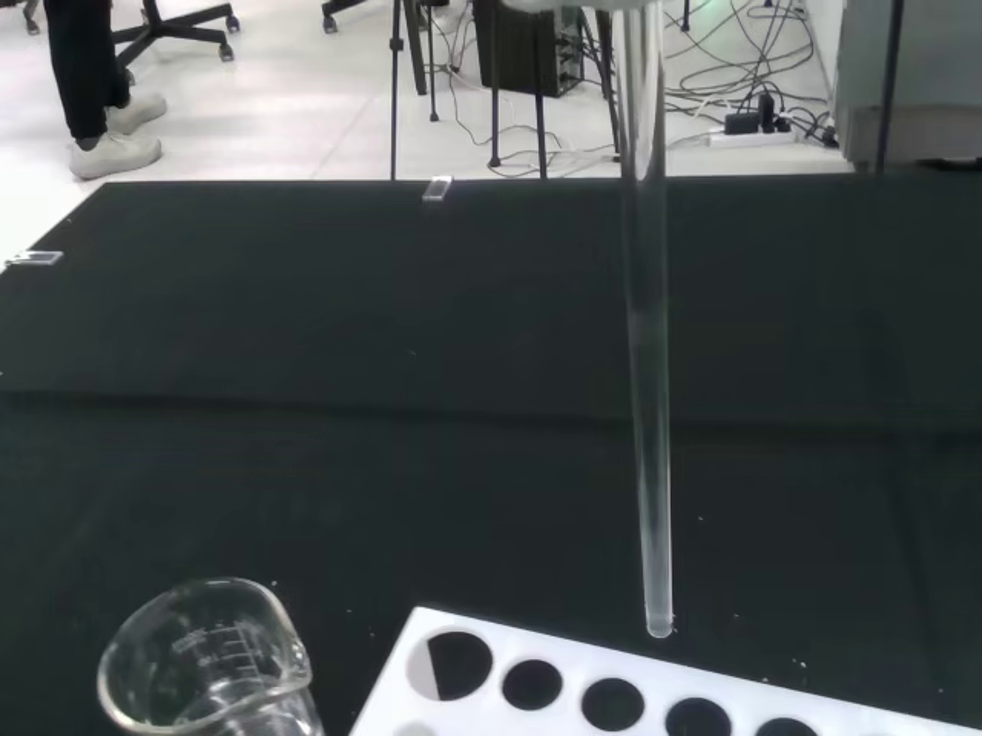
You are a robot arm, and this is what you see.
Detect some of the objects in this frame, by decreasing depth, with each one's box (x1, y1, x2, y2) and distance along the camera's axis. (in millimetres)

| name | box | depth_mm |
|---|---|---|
| black tripod | [114, 0, 241, 67] | 3426 |
| white shoe | [106, 94, 167, 135] | 2967 |
| white shoe | [69, 132, 163, 179] | 2780 |
| black power adapter | [724, 112, 760, 135] | 2634 |
| black power adapter | [758, 92, 775, 133] | 2626 |
| white power strip | [709, 132, 799, 149] | 2599 |
| glass beaker | [97, 578, 324, 736] | 391 |
| white power strip | [351, 609, 980, 736] | 333 |

